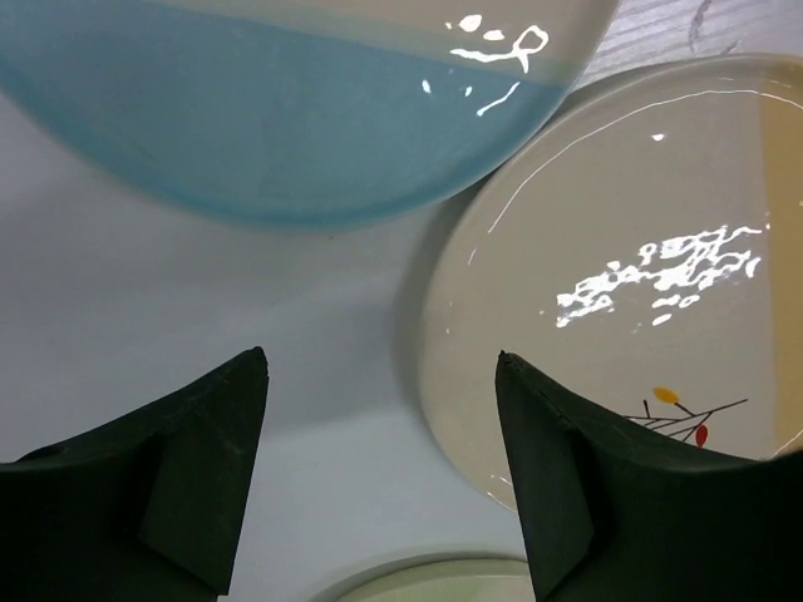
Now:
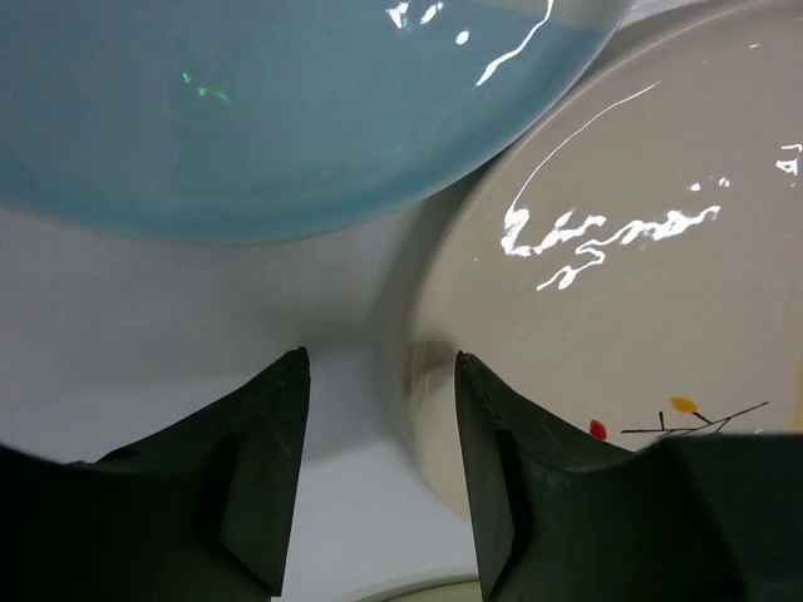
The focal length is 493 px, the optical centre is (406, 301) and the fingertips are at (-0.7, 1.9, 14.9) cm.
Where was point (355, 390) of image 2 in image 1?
[379, 362]
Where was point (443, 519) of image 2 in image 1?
[455, 487]
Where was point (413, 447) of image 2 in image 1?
[427, 414]
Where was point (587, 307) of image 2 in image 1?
[570, 302]
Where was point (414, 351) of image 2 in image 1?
[426, 328]
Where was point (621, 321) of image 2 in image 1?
[601, 315]
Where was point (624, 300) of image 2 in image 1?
[602, 297]
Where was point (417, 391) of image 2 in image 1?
[427, 365]
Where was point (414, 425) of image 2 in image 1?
[425, 394]
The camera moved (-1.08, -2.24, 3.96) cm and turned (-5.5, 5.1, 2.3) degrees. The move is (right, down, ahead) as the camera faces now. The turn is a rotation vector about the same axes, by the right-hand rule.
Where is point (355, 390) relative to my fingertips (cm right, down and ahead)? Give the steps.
In image 1: (379, 362)
Lens distortion: small
Without the rotation = (379, 362) rotated by (5.5, -5.1, -2.3) degrees = (337, 317)
Shift in y = 317 − 390 = -73 px
Pixels from centre = 317 − 301 = 16 px
Depth = (focal length × move down − pixels from centre × move ahead) / shift = (493 × (-2.24) − 16 × 3.96) / (-73) = (-1104.32 − 63.36) / (-73) = -1167.68 / (-73) = 16.0 cm
Right of the camera = (x − centre x) × depth / focal length = (355 − 406) × 16.0 / 493 = -1.7 cm
Down from the camera = (y − centre y) × depth / focal length = (390 − 301) × 16.0 / 493 = 2.9 cm
Offset = (right, down, depth) − fingertips = (-1.7, 2.9, 16.0) − (-0.7, 1.9, 14.9) = (-1.0, 1.0, 1.1) cm
Would closing now pinch that exact spot? maybe
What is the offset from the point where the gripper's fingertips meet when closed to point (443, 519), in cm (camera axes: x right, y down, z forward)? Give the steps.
In image 1: (455, 487)
Lens distortion: small
Without the rotation = (455, 487) rotated by (5.5, -5.1, -2.3) degrees = (416, 433)
Shift in y = 433 − 519 = -86 px
Pixels from centre = 433 − 301 = 132 px
Depth = (focal length × move down − pixels from centre × move ahead) / shift = (493 × (-2.24) − 132 × 3.96) / (-86) = (-1104.32 − 522.72) / (-86) = -1627.04 / (-86) = 18.9 cm
Right of the camera = (x − centre x) × depth / focal length = (443 − 406) × 18.9 / 493 = 1.4 cm
Down from the camera = (y − centre y) × depth / focal length = (519 − 301) × 18.9 / 493 = 8.4 cm
Offset = (right, down, depth) − fingertips = (1.4, 8.4, 18.9) − (-0.7, 1.9, 14.9) = (2.1, 6.5, 4.0) cm
Would closing now pinch that exact spot? no
